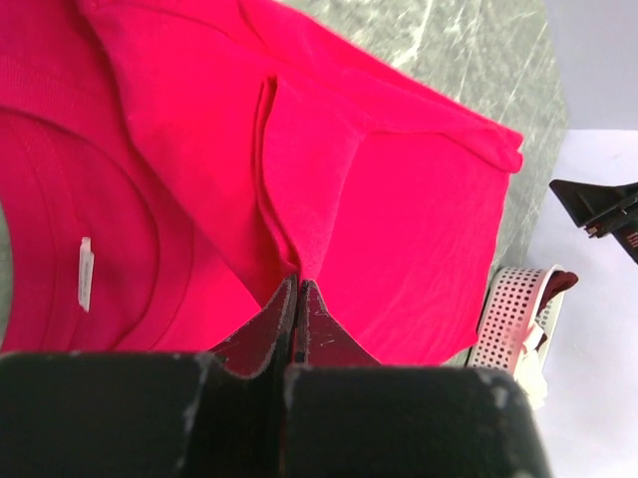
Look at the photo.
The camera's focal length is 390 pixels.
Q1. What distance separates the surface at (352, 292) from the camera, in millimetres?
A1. 375mm.

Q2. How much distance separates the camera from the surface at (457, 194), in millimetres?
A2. 495mm.

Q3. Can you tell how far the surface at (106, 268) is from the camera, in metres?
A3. 0.202m.

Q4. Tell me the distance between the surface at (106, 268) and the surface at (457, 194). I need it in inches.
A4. 16.4in.

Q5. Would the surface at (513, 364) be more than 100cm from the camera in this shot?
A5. No.

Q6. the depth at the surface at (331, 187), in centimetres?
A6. 24.1cm.

